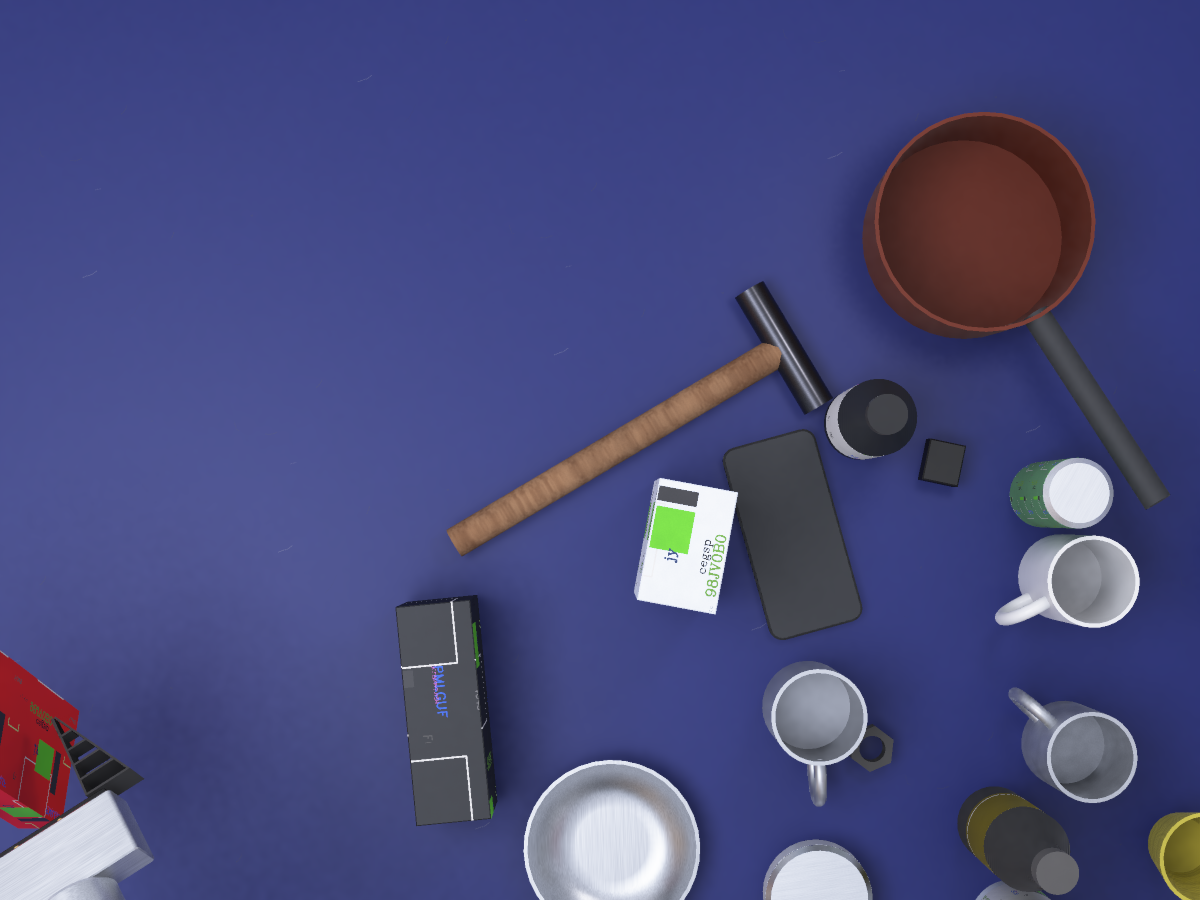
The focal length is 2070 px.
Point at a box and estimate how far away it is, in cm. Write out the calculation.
Position in the image: (446, 710)
Edge pixels: (436, 599), (457, 821)
Size in the image = √((457 - 436)² + (821 - 599)²) = 223 px
Actual size ≈ 17.0 cm
Distance from the camera = focal length · actual size / size in the image = 2070 · 17.0 / 223 = 157.8 cm
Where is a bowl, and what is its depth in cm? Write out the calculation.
Position in the image: (611, 836)
Edge pixels: (526, 830), (697, 830)
Size in the image = 697 - 526 = 171 px
Actual size ≈ 13.6 cm
Distance from the camera = focal length · actual size / size in the image = 2070 · 13.6 / 171 = 164.6 cm
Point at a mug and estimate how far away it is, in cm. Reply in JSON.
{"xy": [815, 718], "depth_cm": 166.9}
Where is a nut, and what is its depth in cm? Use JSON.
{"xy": [884, 754], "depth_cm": 165.6}
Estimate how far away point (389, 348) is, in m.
1.683
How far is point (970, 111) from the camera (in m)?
1.689
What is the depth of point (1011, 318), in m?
1.679
